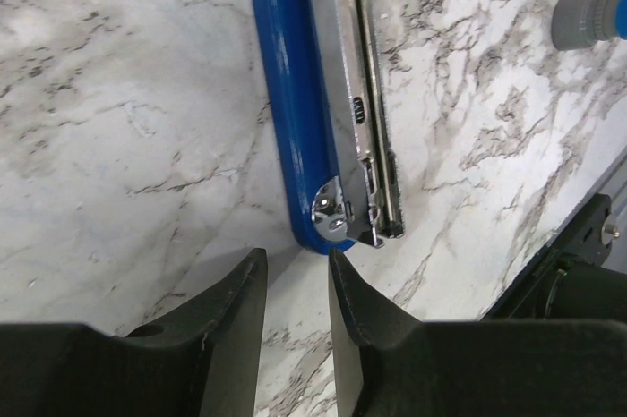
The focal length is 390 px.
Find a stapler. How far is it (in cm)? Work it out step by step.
Position in the image: (315, 29)
Endpoints: (274, 124), (384, 107)
Apparent span = sqrt((384 - 274)^2 + (124 - 107)^2) = 111 px
True span ≈ 4.0 cm
Depth = focal length * true span / apparent span = 390 * 4.0 / 111 = 14.1 cm
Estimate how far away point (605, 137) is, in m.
0.322
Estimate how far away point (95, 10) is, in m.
0.106
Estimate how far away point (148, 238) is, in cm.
12.7
